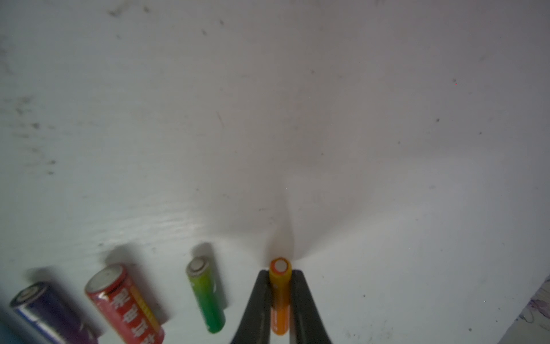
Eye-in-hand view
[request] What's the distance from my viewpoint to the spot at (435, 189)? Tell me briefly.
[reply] It's about 10.2 centimeters away.
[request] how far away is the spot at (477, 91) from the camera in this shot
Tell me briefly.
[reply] The camera is 8.4 centimeters from the spot at (477, 91).
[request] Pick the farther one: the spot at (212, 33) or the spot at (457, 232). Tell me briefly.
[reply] I'd go with the spot at (457, 232).
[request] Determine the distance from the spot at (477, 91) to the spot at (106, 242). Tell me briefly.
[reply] 16.8 centimeters or so.
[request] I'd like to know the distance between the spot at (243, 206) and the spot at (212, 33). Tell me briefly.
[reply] It comes to 6.0 centimeters.
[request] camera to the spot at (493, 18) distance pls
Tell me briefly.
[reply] It's roughly 7.2 centimeters from the lens.
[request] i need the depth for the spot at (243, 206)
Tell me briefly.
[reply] I'd estimate 8.5 centimeters.
